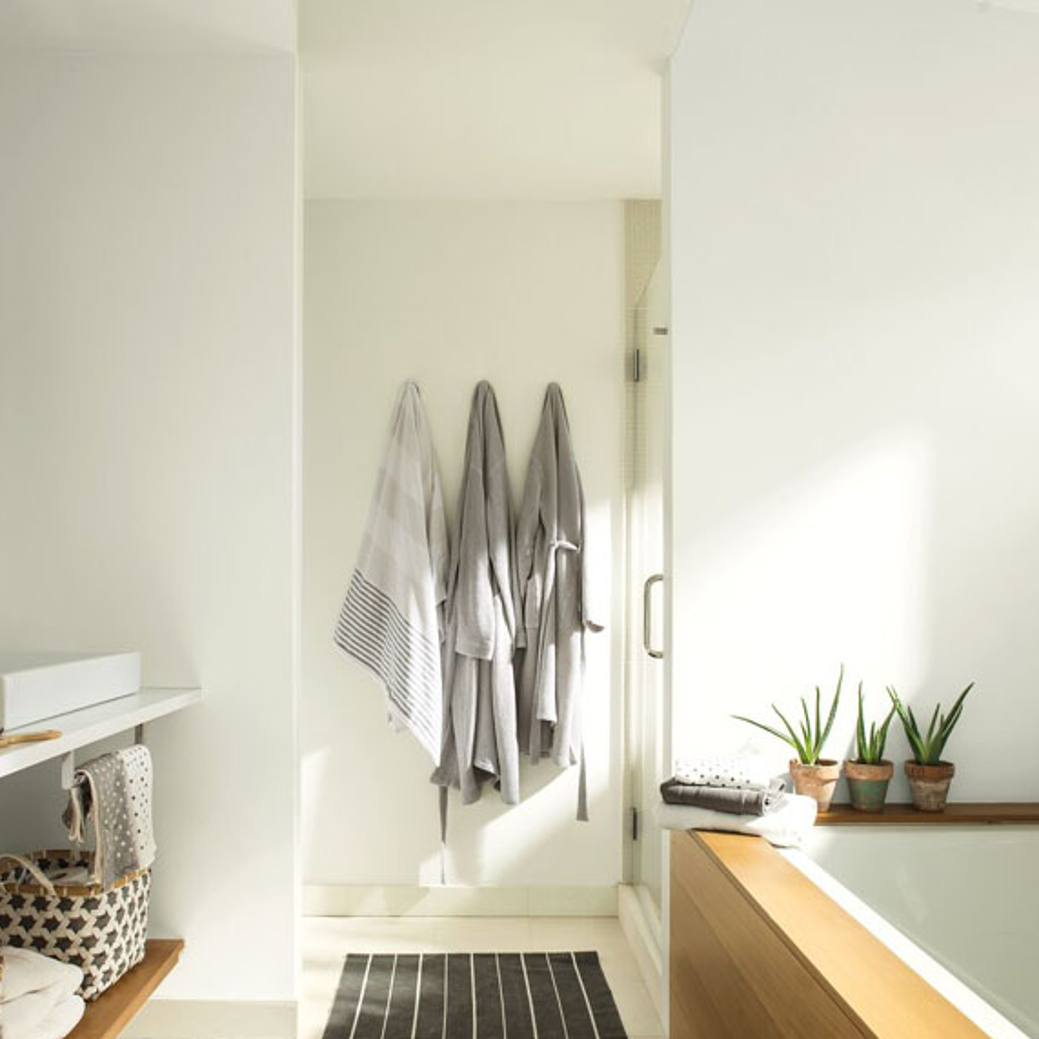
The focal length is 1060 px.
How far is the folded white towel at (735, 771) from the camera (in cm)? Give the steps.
Endpoints: (673, 767), (783, 776)
True span ≈ 22.9 cm
Span in the image = √((783 - 673)² + (776 - 767)²) = 110 px
Distance = focal length × true span / span in the image = 1060 × 22.9 / 110 = 220.7 cm
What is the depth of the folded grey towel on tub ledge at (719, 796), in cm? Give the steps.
Endpoints: (659, 786), (778, 799)
True span ≈ 24.0 cm
Span in the image = √((778 - 659)² + (799 - 786)²) = 120 px
Distance = focal length × true span / span in the image = 1060 × 24.0 / 120 = 212.0 cm
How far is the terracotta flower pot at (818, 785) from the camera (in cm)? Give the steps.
Endpoints: (819, 759), (819, 812)
True span ≈ 11.5 cm
Span in the image = 812 - 759 = 53 px
Distance = focal length × true span / span in the image = 1060 × 11.5 / 53 = 230.0 cm
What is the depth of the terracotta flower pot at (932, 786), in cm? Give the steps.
Endpoints: (929, 763), (929, 812)
True span ≈ 10.8 cm
Span in the image = 812 - 763 = 49 px
Distance = focal length × true span / span in the image = 1060 × 10.8 / 49 = 233.6 cm
